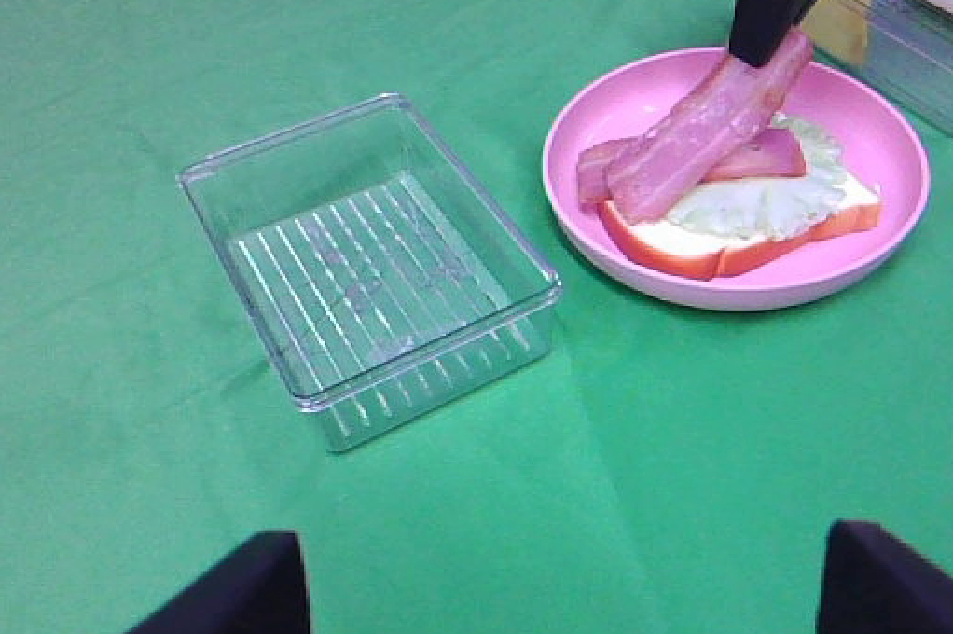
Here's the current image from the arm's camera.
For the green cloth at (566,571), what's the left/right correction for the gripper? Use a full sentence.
With respect to the gripper tips, the lateral displacement of the green cloth is 0.006 m to the right.
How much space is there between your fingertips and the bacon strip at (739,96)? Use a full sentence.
The distance separating the bacon strip at (739,96) from the fingertips is 0.419 m.
